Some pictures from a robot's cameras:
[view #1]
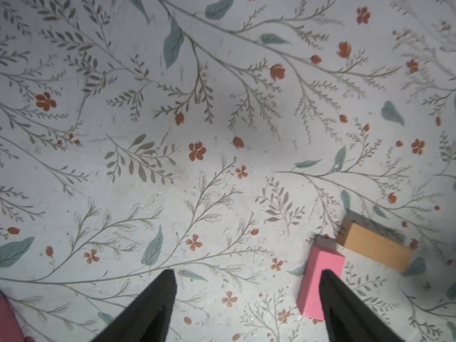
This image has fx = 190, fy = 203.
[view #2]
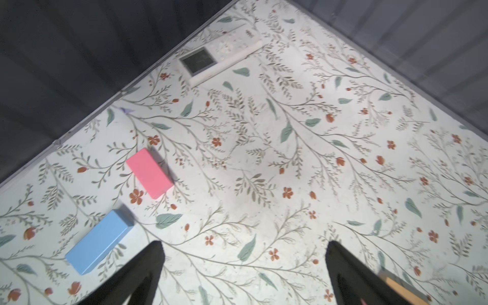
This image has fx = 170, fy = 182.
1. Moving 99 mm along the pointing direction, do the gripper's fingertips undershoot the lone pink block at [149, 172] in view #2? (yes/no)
yes
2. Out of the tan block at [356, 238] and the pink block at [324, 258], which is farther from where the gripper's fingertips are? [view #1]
the tan block
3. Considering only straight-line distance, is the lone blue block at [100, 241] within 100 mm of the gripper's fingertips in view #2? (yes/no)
no
